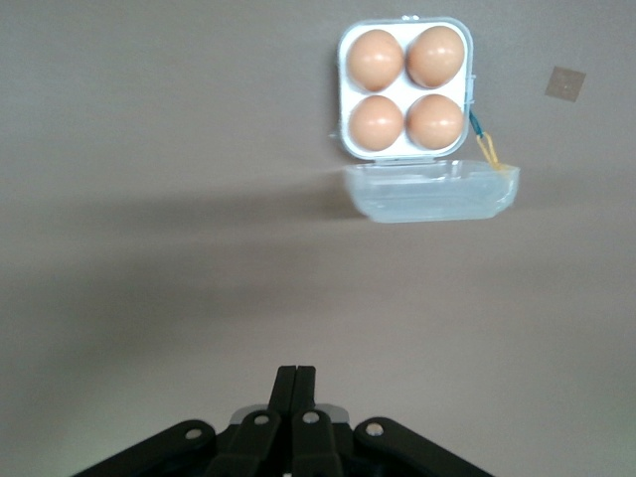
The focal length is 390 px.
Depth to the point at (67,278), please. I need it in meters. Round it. 0.37
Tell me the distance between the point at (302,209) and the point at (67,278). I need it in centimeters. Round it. 24
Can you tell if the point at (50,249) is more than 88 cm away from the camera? no
